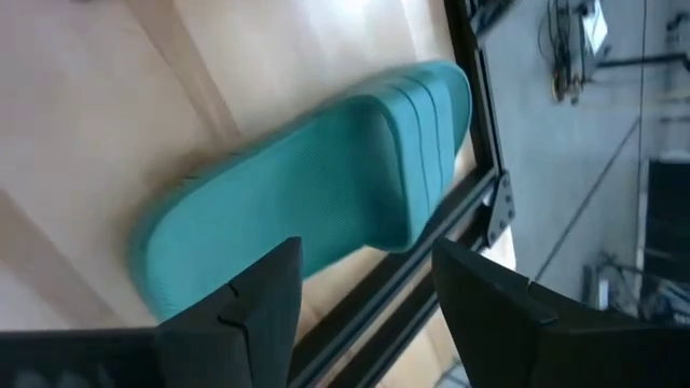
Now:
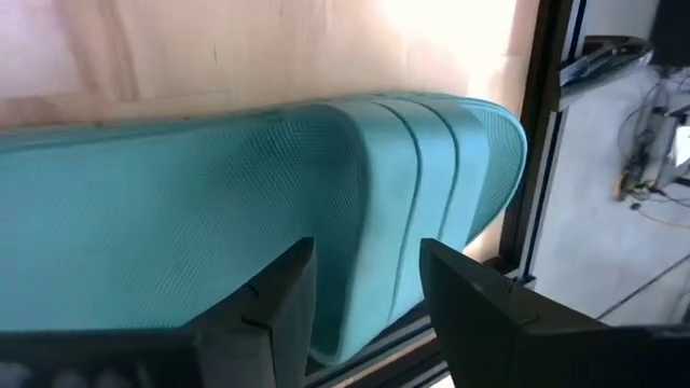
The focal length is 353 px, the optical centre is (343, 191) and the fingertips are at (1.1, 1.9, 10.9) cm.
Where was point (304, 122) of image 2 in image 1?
[344, 111]
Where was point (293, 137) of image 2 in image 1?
[340, 122]
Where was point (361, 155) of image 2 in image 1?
[390, 118]
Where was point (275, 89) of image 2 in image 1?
[308, 96]
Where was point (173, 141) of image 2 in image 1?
[278, 149]
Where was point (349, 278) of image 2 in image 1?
[406, 198]
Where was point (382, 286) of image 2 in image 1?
[420, 193]
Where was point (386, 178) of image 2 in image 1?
[405, 129]
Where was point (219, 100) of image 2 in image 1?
[279, 113]
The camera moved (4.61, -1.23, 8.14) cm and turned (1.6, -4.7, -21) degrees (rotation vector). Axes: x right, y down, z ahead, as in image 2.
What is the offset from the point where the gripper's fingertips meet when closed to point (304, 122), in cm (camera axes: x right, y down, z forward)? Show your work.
In image 1: (344, 111)
Lens distortion: small
Without the rotation = (344, 111) rotated by (-1.6, 4.7, 21) degrees = (399, 132)
Shift in x = 399 - 304 = 95 px
Pixels from centre = 399 - 343 = 56 px
Depth = (focal length × move right - pixels from centre × move ahead) / shift = (353 × 4.61 - 56 × 8.14) / 95 = (1627.33 - 455.84) / 95 = 1171.49 / 95 = 12.3 cm
Right of the camera = (x - centre x) × depth / focal length = (304 - 343) × 12.3 / 353 = -1.4 cm
Down from the camera = (y - centre y) × depth / focal length = (122 - 191) × 12.3 / 353 = -2.4 cm
From the fingertips = (right, down, depth) - fingertips = (-1.4, -2.4, 12.3) - (1.1, 1.9, 10.9) = (-2.5, -4.3, 1.4) cm
Is that point where the fingertips would close? no
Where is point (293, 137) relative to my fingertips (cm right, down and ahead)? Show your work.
In image 1: (340, 122)
Lens distortion: small
Without the rotation = (340, 122) rotated by (-1.6, 4.7, 21) degrees = (392, 140)
Shift in x = 392 - 293 = 99 px
Pixels from centre = 392 - 343 = 49 px
Depth = (focal length × move right - pixels from centre × move ahead) / shift = (353 × 4.61 - 49 × 8.14) / 99 = (1627.33 - 398.86) / 99 = 1228.47 / 99 = 12.4 cm
Right of the camera = (x - centre x) × depth / focal length = (293 - 343) × 12.4 / 353 = -1.8 cm
Down from the camera = (y - centre y) × depth / focal length = (137 - 191) × 12.4 / 353 = -1.9 cm
From the fingertips = (right, down, depth) - fingertips = (-1.8, -1.9, 12.4) - (1.1, 1.9, 10.9) = (-2.9, -3.8, 1.5) cm
Is that point where the fingertips would close? no
